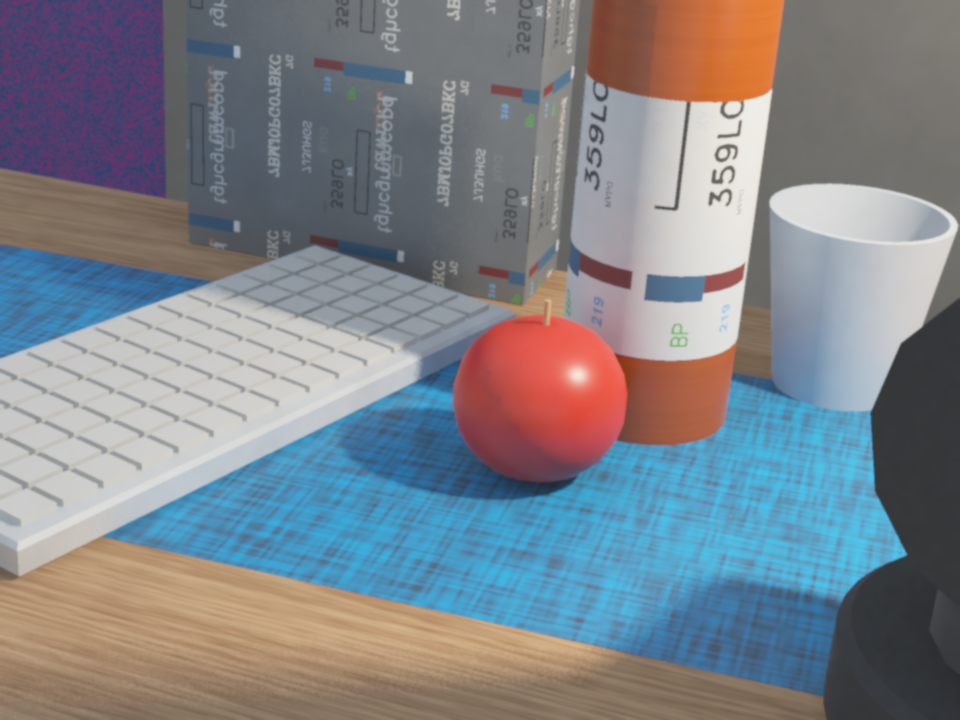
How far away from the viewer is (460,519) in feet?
2.018

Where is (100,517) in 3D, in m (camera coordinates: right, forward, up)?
(-0.138, 0.580, -0.057)

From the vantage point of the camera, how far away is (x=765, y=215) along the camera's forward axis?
45.79 inches

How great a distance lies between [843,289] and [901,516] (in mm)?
261

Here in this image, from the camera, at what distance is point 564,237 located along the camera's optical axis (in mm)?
1223

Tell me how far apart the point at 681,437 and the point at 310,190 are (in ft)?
0.857

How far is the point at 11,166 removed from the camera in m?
3.020

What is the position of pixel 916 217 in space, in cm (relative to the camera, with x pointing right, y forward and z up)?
(20.3, 74.3, 6.6)

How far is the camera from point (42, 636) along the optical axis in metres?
0.527

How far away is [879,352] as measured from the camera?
28.06 inches

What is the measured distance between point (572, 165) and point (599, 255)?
1.798 ft

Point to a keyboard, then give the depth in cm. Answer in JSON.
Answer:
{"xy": [207, 389], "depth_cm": 66.7}

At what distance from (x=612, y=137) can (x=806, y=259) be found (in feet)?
0.384

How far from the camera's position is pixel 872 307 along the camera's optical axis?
2.294 ft

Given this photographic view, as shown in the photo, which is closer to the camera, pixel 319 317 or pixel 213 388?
pixel 213 388

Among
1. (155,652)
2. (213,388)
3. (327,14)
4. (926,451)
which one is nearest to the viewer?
(926,451)

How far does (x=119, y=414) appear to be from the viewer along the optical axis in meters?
0.642

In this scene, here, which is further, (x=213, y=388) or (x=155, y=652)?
(x=213, y=388)
